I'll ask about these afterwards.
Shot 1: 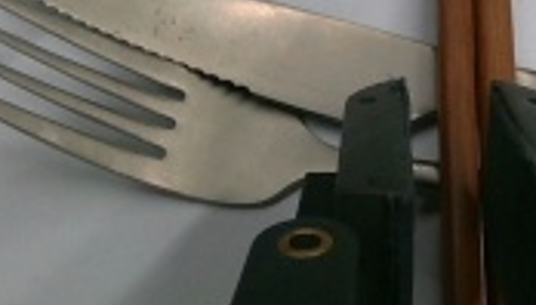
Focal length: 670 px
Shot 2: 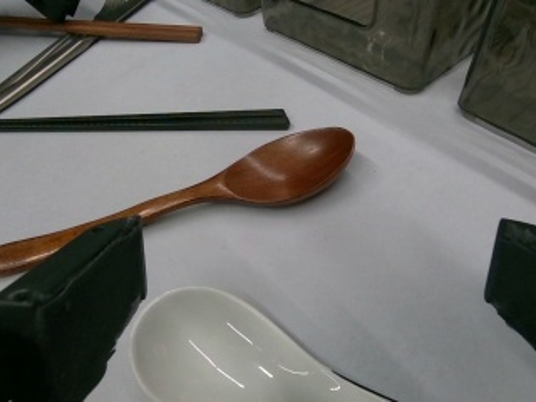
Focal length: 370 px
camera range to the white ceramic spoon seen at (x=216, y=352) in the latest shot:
12.5 centimetres
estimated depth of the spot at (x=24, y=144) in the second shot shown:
24.0 centimetres
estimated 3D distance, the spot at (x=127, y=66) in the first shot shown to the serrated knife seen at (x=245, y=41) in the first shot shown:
2.3 centimetres
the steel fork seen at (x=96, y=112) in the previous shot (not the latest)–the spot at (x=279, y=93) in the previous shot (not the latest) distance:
3.4 centimetres
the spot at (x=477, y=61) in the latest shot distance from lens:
17.7 centimetres
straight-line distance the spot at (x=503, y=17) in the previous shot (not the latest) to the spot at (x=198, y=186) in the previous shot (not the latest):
6.9 centimetres
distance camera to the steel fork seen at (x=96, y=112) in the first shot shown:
13.3 centimetres
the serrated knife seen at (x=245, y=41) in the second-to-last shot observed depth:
13.4 centimetres
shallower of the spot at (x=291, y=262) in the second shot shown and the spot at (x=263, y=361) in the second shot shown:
The spot at (x=263, y=361) in the second shot shown
